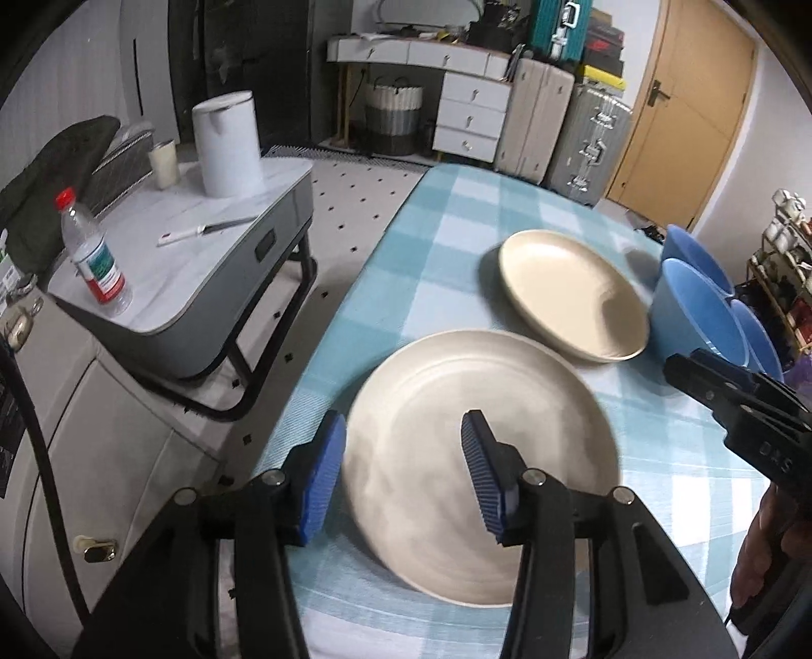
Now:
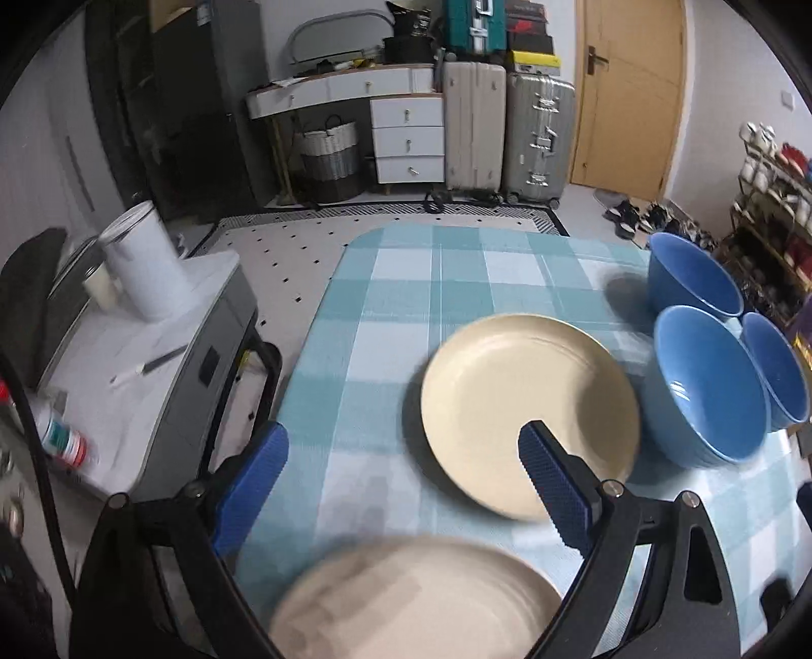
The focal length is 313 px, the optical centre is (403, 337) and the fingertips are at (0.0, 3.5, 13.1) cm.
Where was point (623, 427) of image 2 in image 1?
[636, 327]
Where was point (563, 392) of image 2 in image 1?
[593, 296]
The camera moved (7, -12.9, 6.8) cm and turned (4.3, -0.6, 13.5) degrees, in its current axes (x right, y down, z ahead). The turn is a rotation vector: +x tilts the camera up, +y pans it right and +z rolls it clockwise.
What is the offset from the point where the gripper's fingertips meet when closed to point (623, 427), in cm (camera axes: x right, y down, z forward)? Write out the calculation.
Same point in image 1: (636, 327)
Lens distortion: too large to triangulate
Depth by eye ≈ 21.5 cm
Right of the camera ≈ 19.2 cm
Down from the camera ≈ 7.9 cm
Offset = (right, down, depth) - fingertips = (19.2, 7.9, 21.5) - (0.0, 3.5, 13.1) = (19.2, 4.4, 8.4) cm
Would the fingertips close on that exact spot? no
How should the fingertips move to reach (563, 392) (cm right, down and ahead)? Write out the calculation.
Same point in image 1: (593, 296)
Lens distortion: too large to triangulate
Depth by eye ≈ 26.2 cm
Right of the camera ≈ 15.0 cm
Down from the camera ≈ 5.2 cm
Offset = (right, down, depth) - fingertips = (15.0, 5.2, 26.2) - (0.0, 3.5, 13.1) = (15.0, 1.7, 13.1) cm
Would the fingertips close on that exact spot? no
